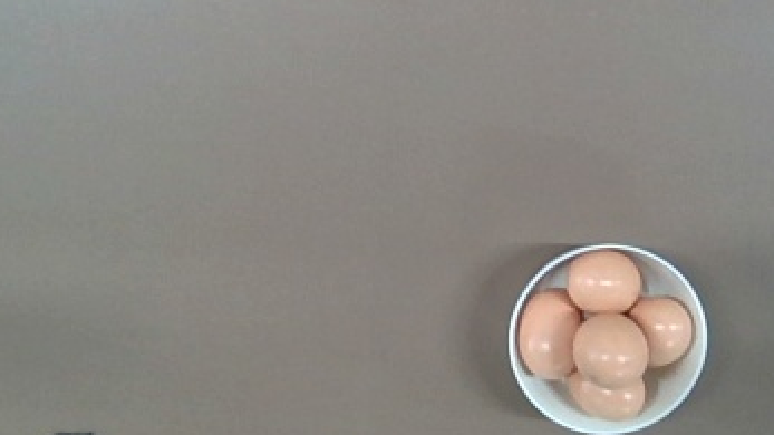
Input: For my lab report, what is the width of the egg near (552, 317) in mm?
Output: 34
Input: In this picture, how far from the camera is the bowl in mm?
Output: 528
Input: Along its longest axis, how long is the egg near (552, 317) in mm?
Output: 50
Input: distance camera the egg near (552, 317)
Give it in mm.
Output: 515
